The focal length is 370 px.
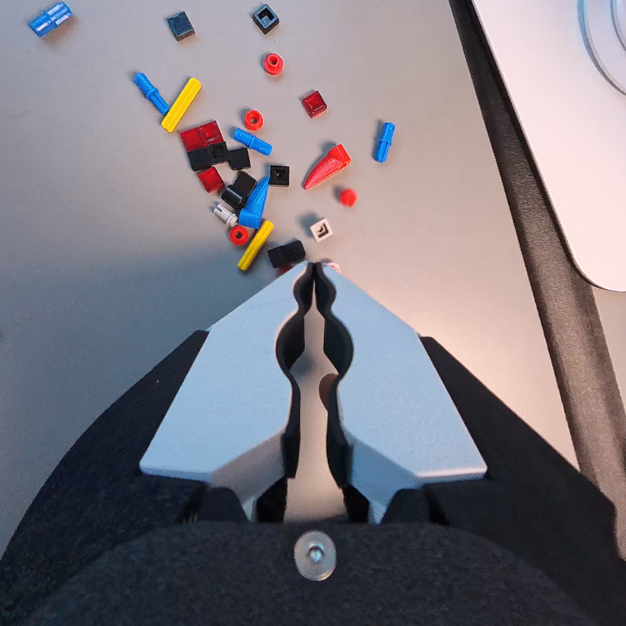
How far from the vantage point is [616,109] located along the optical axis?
164 mm

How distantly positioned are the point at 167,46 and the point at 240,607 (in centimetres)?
18.2

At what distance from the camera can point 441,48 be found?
0.157m

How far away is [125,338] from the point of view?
15.5cm

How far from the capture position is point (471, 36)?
0.518 feet

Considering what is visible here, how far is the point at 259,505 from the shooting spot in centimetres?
16.8

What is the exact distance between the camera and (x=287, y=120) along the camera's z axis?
6.03 inches

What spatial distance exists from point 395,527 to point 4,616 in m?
0.052

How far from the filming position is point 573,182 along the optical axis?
166 millimetres

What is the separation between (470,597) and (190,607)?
3.5 centimetres

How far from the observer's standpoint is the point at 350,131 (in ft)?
0.513

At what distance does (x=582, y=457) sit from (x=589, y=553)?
16.6 cm

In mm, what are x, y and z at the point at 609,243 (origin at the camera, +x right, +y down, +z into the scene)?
(142, -34, 171)

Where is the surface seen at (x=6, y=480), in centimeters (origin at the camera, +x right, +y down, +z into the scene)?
(-12.6, 6.8, 15.6)

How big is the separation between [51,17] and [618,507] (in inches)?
13.24

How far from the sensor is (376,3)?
0.152 metres

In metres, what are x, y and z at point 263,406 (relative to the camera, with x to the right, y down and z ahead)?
(-0.010, 0.019, 0.077)

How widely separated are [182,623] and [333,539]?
0.81 inches
